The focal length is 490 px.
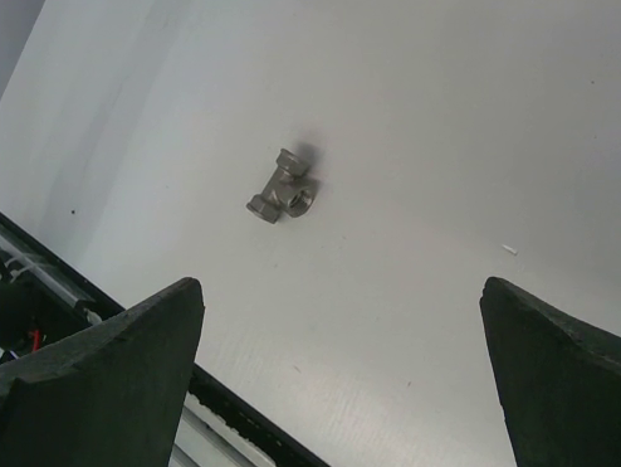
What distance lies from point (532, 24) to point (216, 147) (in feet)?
0.879

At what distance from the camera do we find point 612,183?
270mm

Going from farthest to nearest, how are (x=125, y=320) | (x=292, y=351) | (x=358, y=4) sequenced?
(x=358, y=4) → (x=292, y=351) → (x=125, y=320)

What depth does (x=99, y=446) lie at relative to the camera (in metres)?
0.089

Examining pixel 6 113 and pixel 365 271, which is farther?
pixel 6 113

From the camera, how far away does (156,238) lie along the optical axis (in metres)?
0.453

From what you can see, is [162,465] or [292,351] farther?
[292,351]

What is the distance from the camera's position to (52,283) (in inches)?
20.07

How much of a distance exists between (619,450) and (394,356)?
25.0cm

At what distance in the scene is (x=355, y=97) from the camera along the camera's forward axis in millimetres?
373

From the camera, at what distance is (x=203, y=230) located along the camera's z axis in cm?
42.6

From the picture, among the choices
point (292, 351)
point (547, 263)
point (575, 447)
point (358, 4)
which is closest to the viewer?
point (575, 447)

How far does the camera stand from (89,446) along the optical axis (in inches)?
3.37

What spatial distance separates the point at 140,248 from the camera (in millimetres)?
462

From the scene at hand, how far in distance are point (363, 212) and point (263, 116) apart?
0.132m

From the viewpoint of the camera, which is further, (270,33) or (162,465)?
(270,33)

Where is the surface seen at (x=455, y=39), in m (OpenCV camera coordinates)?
(0.103, -0.137, 0.339)

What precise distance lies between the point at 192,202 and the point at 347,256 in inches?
6.41

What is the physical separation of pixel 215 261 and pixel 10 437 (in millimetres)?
348

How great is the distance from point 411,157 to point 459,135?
3.6cm

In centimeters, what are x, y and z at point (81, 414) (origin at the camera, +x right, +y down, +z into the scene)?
(-3.7, 3.0, 8.3)

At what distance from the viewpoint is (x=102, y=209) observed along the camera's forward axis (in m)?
0.501

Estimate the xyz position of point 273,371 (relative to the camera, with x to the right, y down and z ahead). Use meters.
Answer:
(-0.027, 0.101, 0.363)
